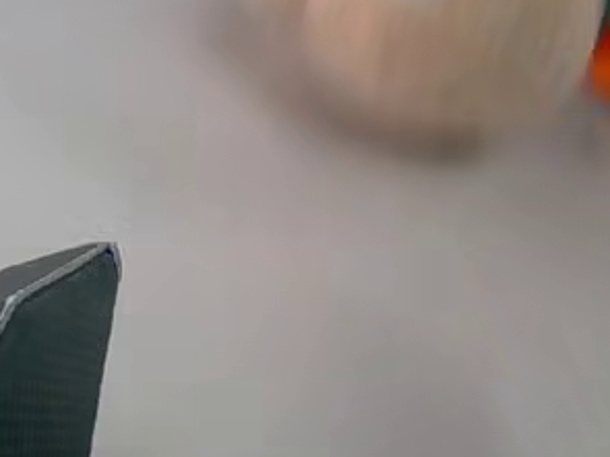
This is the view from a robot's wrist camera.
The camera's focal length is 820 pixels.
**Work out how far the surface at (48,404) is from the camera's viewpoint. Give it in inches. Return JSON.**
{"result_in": 3.1}

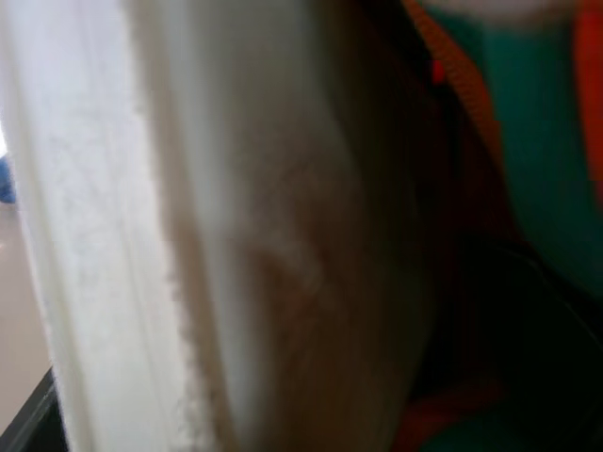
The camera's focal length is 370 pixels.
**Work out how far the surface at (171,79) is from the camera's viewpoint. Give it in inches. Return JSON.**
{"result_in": 1.9}

